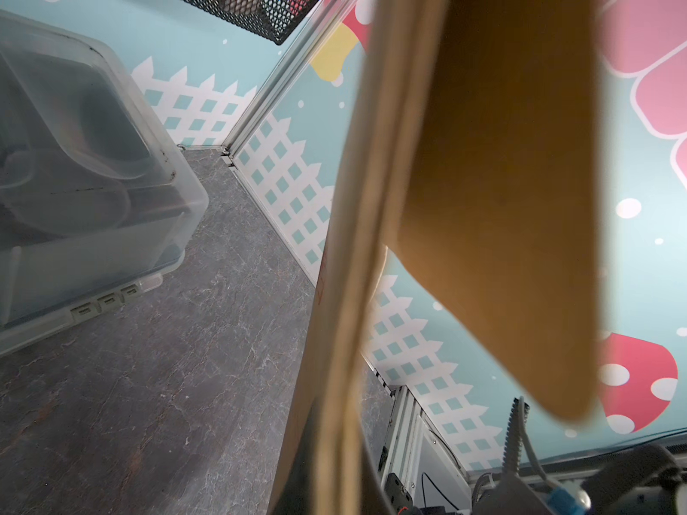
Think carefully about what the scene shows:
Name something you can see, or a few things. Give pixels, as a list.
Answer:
- clear plastic box (27, 177)

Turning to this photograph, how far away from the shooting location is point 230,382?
1.408ft

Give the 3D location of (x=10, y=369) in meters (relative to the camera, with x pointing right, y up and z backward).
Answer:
(-0.326, -0.102, -0.270)

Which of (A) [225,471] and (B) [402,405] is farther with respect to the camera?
(B) [402,405]

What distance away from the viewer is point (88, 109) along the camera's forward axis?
220mm

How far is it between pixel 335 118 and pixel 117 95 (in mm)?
445

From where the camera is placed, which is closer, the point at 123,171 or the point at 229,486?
the point at 123,171

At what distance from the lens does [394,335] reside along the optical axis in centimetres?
73.2

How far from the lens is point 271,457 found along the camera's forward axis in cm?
42.3

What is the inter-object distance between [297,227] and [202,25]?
42.7 centimetres

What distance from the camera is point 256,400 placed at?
0.447m

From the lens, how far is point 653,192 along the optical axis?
1.558 feet

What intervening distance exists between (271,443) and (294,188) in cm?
50.9

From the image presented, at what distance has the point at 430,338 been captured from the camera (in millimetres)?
699

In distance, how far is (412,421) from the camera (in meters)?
0.716

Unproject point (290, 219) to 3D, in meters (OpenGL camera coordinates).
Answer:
(-0.141, 0.095, -0.747)

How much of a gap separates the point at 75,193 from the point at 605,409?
0.887 metres

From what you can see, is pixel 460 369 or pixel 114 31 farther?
pixel 460 369
